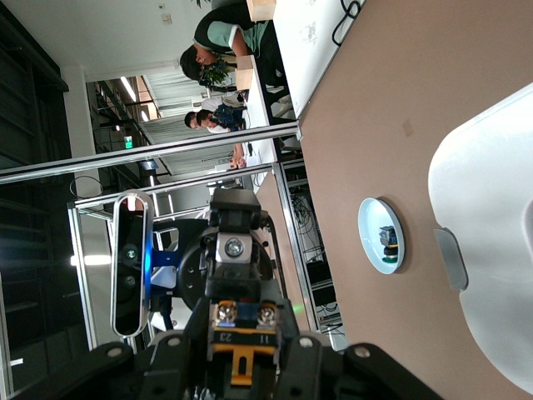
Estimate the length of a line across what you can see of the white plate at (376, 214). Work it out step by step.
Real size ≈ 18.5 cm
Opposite edges: (370, 197), (392, 272)
Size in the image = √((392 − 370)² + (272 − 197)²) = 78 px
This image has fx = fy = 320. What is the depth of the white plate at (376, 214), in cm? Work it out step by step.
Depth = focal length × real size ÷ size in the image = 320 × 18.5 ÷ 78 = 75.9 cm
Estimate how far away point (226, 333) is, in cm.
11.2
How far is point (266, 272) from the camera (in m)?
0.180
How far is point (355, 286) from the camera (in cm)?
103.9
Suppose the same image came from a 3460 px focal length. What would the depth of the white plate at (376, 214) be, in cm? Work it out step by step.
Depth = focal length × real size ÷ size in the image = 3460 × 18.5 ÷ 78 = 820.6 cm
